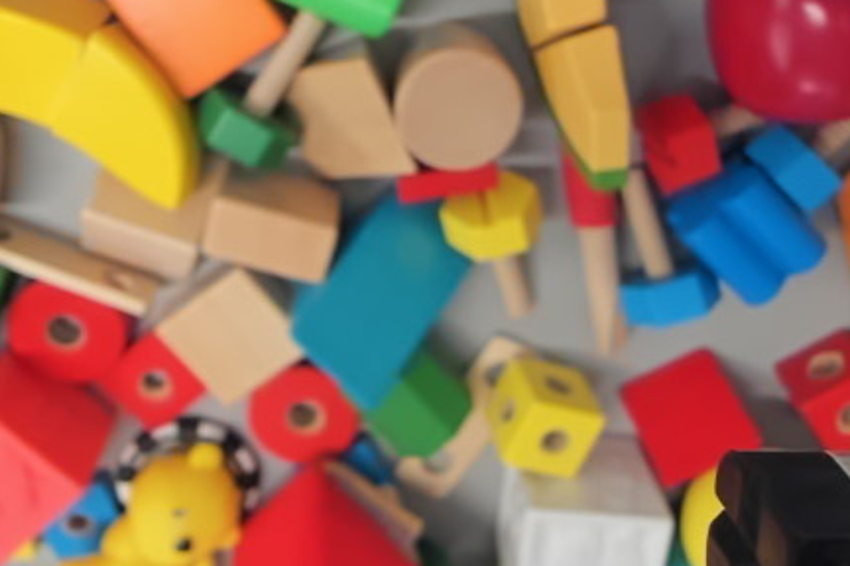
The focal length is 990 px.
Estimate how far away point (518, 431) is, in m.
0.380
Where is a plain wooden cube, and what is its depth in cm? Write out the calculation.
Pixel: (272, 221)
Edges: (210, 206), (336, 237)
Apparent size = √((336 − 210)² + (237 − 206)²) = 130 px
Physical size ≈ 4.5 cm
Distance = focal length × physical size ÷ apparent size = 990 × 4.5 ÷ 130 = 34.3 cm
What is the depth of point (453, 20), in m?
0.358
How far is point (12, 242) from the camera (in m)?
0.380
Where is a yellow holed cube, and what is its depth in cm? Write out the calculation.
Pixel: (547, 417)
Edges: (492, 400), (599, 435)
Apparent size = √((599 − 492)² + (435 − 400)²) = 113 px
Physical size ≈ 4.3 cm
Distance = focal length × physical size ÷ apparent size = 990 × 4.3 ÷ 113 = 37.7 cm
